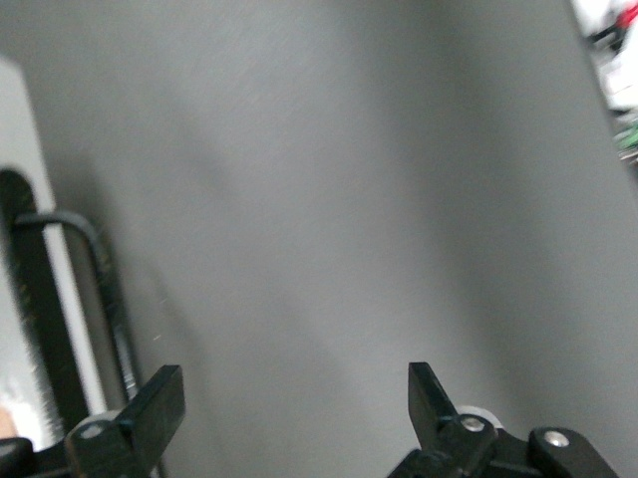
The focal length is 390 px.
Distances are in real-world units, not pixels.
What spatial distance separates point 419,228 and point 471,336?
11.9cm

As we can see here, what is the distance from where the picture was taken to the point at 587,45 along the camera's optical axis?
356 millimetres

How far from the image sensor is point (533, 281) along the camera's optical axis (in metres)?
0.377

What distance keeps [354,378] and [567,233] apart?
0.826 feet

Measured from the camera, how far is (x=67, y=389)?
0.658 ft

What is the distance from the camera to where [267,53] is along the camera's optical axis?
31.8cm

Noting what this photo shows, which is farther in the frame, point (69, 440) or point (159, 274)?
point (159, 274)

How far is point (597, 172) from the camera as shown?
373 millimetres

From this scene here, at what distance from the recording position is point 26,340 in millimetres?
181

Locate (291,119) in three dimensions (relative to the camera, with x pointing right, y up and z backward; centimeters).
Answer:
(-2.6, 10.5, -32.7)

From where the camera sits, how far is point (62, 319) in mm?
202

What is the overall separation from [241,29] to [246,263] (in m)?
0.193

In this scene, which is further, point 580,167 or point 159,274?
point 580,167

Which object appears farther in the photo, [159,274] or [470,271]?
[470,271]

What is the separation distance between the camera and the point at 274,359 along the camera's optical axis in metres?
0.349

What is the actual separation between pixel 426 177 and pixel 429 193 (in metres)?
0.015

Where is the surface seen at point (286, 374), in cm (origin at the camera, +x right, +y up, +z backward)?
(-3.2, -12.0, -35.2)
